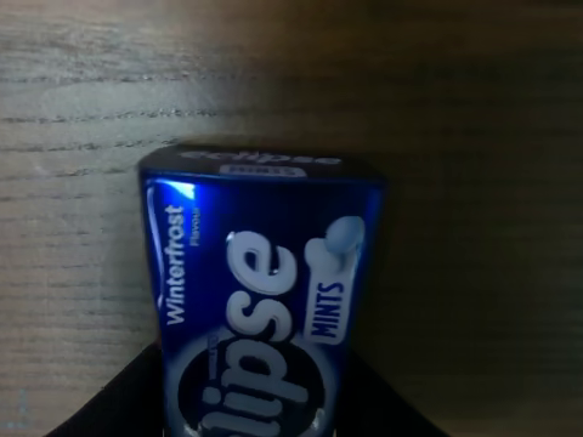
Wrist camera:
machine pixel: Machine not found.
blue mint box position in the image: 259,316
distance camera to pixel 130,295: 8.9 cm.
